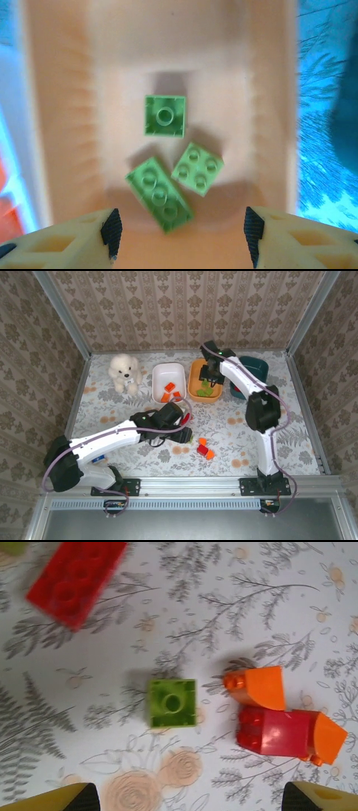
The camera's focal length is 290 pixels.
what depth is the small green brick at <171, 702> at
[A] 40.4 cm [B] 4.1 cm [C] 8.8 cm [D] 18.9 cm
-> [D] 18.9 cm
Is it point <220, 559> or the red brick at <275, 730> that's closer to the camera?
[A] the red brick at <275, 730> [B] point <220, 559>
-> [A] the red brick at <275, 730>
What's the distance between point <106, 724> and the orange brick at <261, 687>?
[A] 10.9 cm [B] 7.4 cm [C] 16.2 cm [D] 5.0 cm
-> [A] 10.9 cm
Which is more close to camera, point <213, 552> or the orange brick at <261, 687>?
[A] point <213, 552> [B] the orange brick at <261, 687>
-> [B] the orange brick at <261, 687>
